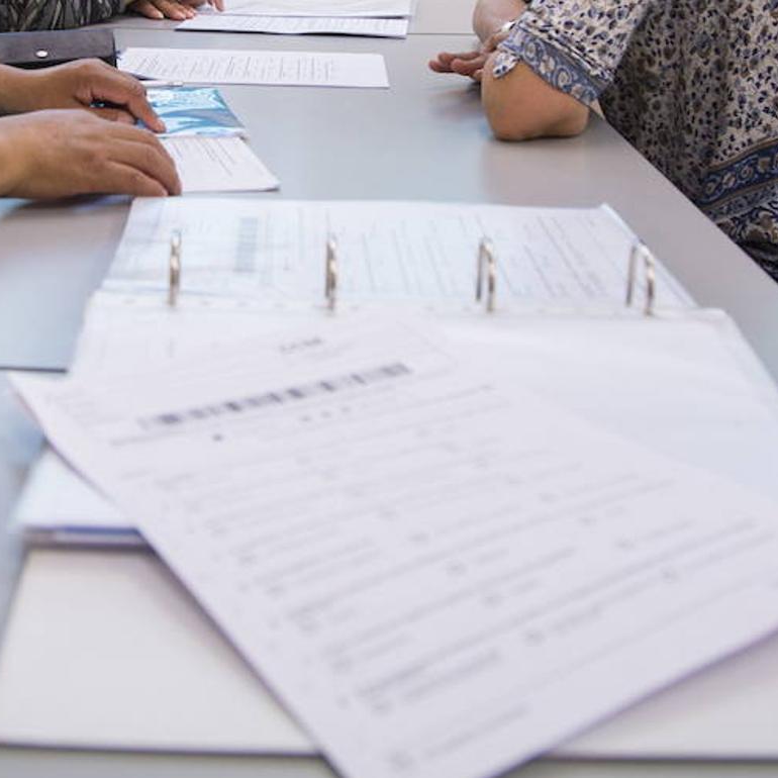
From where the picture was taken, the printed form @ 383,254 is about 990mm away.
Physically, the printed form @ 383,254 is about 290mm in length.
